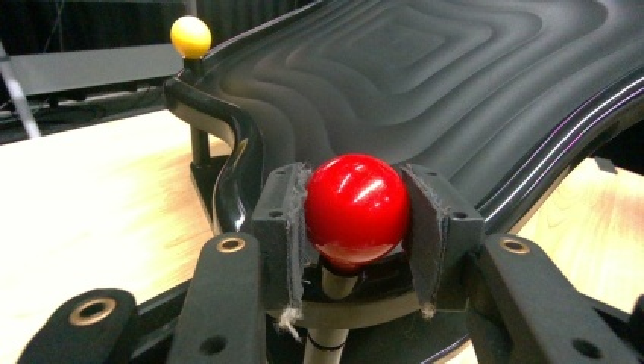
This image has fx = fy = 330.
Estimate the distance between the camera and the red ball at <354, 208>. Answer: 8.4 centimetres
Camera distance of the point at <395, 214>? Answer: 8.7 centimetres
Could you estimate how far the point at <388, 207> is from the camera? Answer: 8.6 centimetres
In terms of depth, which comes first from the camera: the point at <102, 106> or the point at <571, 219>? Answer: the point at <571, 219>
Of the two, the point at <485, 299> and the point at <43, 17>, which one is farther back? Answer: the point at <43, 17>
